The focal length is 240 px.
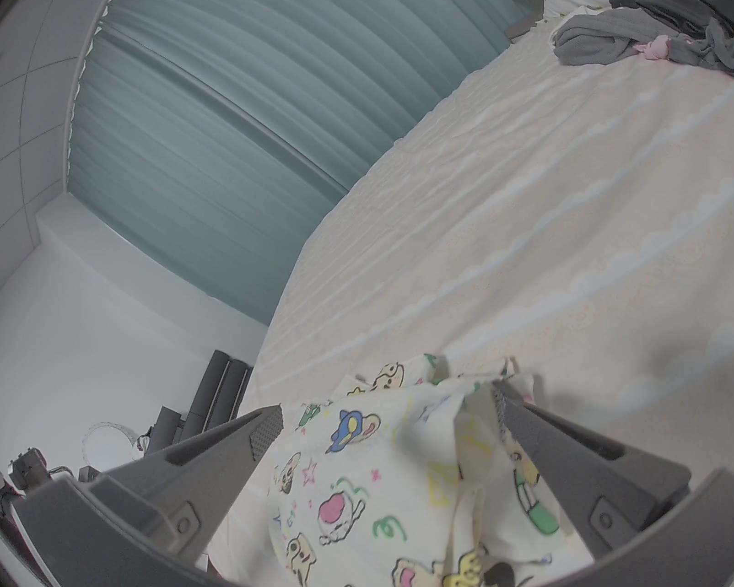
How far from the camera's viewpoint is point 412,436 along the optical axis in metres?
0.101

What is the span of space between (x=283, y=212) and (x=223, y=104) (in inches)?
30.98

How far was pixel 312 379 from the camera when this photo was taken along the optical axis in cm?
37.6

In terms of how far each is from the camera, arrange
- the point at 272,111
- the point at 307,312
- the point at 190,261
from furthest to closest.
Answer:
the point at 190,261
the point at 272,111
the point at 307,312

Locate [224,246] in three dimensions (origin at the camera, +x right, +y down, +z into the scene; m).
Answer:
(-1.151, -0.374, 1.746)

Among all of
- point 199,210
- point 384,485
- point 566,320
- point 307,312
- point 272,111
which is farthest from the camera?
point 199,210

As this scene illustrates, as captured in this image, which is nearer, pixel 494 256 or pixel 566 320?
pixel 566 320

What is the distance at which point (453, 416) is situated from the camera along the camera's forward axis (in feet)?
0.297

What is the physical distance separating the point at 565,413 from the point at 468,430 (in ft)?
0.211

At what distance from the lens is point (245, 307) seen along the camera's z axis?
88.50 inches

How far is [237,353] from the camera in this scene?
82.64 inches

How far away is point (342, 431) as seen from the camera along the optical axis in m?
0.175

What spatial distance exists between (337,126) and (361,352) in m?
1.315

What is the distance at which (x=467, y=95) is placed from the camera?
1.845 ft

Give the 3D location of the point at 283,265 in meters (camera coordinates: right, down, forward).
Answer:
(-0.677, -0.226, 1.853)

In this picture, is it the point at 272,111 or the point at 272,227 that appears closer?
the point at 272,111

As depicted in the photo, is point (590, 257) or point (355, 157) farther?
point (355, 157)

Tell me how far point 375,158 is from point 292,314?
1.038 metres

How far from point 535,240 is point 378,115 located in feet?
4.259

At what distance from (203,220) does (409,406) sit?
2039 millimetres

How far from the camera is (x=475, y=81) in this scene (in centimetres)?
60.0

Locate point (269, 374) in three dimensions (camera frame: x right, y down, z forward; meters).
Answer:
(-0.259, 0.213, 0.587)

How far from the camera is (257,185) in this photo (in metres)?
1.398
